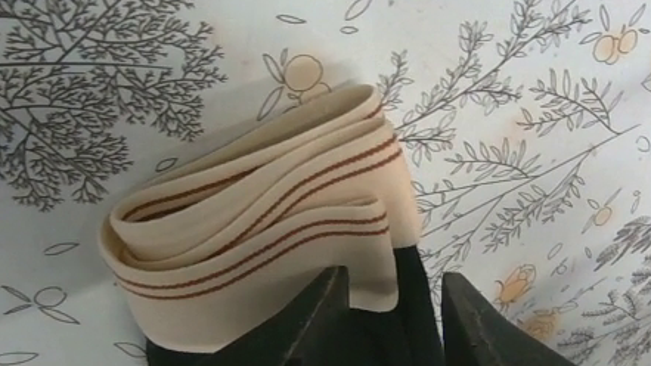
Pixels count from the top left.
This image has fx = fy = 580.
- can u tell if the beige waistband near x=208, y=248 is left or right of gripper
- Left.
